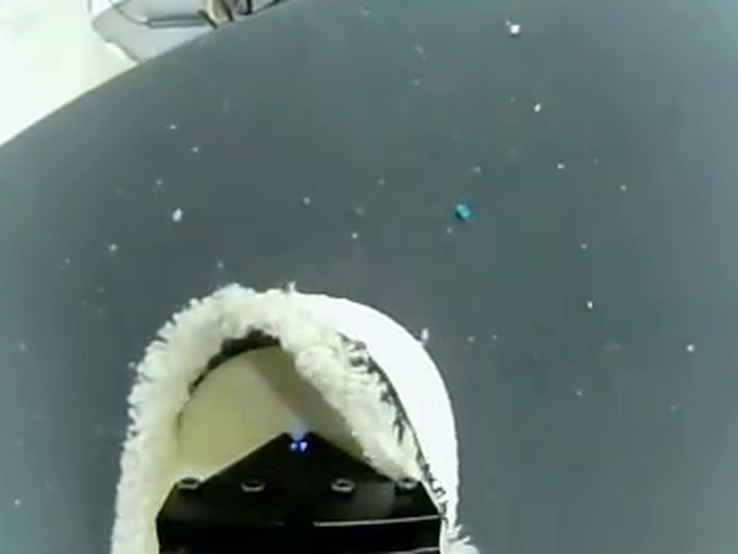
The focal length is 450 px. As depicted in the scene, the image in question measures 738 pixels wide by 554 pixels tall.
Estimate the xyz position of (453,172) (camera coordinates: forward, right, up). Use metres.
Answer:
(0.126, 0.025, 0.029)

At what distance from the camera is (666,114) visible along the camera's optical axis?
119 millimetres

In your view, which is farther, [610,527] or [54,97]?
[54,97]

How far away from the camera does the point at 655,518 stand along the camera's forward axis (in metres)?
0.114

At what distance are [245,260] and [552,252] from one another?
90mm

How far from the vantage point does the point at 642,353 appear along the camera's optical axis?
11.8cm

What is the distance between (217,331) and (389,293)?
0.181 ft

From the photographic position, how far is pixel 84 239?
139 mm

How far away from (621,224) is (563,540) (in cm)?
9.8

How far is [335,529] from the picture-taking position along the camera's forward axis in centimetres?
7.7

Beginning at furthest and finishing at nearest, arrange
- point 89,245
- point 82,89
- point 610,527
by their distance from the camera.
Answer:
point 82,89, point 89,245, point 610,527

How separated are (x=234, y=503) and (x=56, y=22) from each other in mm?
1579

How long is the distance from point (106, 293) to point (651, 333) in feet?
0.582

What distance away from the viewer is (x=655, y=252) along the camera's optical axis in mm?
119

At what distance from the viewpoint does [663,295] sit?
118mm

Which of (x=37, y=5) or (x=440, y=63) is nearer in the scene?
(x=440, y=63)

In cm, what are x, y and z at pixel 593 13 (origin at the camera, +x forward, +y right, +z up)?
(12.3, 8.0, 8.8)

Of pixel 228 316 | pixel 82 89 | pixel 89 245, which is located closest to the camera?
pixel 228 316

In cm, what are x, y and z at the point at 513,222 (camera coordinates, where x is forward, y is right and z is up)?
(12.4, 4.1, 1.5)

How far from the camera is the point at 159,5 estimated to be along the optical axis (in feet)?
2.227

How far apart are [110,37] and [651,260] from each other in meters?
0.951

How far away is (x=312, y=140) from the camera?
0.429 ft

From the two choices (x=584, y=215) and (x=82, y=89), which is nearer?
(x=584, y=215)
